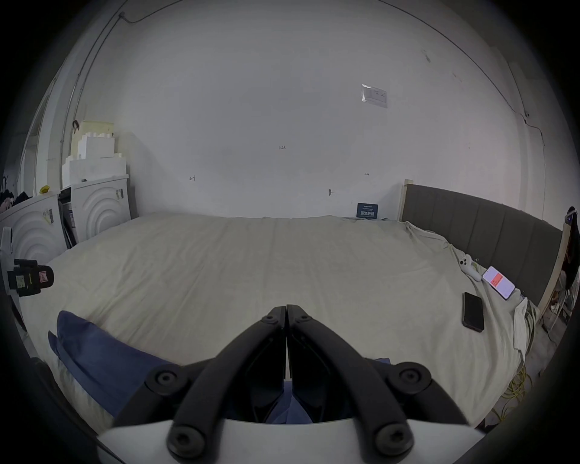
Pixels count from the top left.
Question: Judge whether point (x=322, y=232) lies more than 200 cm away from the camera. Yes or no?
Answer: no

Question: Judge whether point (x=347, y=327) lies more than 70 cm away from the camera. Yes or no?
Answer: no

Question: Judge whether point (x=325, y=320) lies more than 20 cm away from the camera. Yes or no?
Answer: yes

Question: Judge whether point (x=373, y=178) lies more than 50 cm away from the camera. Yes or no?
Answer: yes

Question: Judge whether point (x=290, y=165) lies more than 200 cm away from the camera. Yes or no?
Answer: no

